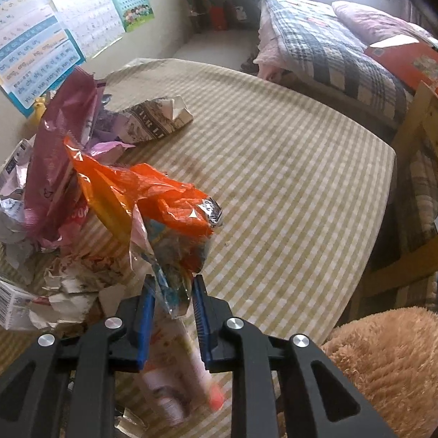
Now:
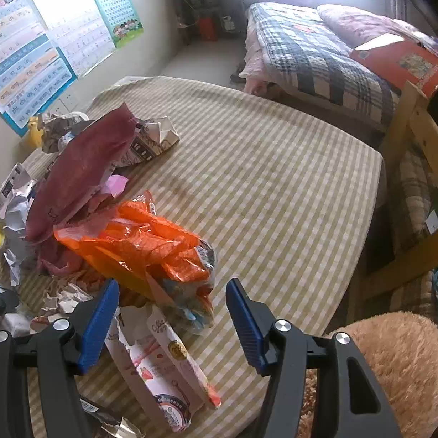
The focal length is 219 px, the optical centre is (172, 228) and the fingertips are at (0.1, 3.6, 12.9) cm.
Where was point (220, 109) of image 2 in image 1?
[235, 92]
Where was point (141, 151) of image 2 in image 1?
[152, 128]
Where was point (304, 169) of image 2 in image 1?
[320, 156]
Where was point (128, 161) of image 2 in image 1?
[139, 138]
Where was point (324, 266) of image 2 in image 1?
[339, 255]
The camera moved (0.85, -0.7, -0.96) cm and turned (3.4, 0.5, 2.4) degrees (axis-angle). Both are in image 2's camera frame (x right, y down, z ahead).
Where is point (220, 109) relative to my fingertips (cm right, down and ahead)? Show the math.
In image 1: (235, 92)
Lens distortion: too large to triangulate
Depth ≈ 27.3 cm
Right of the camera ≈ 6.8 cm
Down from the camera ≈ -16.8 cm
Offset = (right, down, depth) − fingertips = (6.8, -16.8, 27.3) − (0.1, 3.6, 12.9) = (6.7, -20.4, 14.4) cm
Between the fingers? no
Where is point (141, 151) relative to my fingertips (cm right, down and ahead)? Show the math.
In image 1: (152, 128)
Lens distortion: small
With the camera's turn undone = (152, 128) rotated by (-3.4, -0.5, -2.4) degrees = (147, 144)
Parallax in y = 144 − 151 = -7 px, too small to triangulate
Depth ≈ 24.0 cm
Right of the camera ≈ -3.6 cm
Down from the camera ≈ -8.8 cm
Offset = (right, down, depth) − fingertips = (-3.6, -8.8, 24.0) − (0.1, 3.6, 12.9) = (-3.7, -12.4, 11.1) cm
Between the fingers? no
